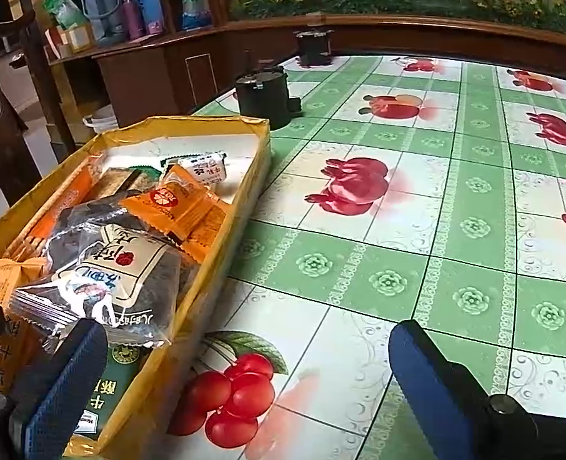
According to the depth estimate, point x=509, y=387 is 157 millimetres from the camera.
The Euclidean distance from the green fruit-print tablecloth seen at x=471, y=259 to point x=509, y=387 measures 94 millimetres.
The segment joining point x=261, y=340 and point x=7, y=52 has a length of 4592 millimetres.
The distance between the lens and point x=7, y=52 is 3066 millimetres.
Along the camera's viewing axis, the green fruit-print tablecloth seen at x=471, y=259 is 229 millimetres out.
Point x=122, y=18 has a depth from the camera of 1424 millimetres.
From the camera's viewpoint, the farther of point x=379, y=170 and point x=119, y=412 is point x=379, y=170.
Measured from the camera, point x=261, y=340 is 203 millimetres away.
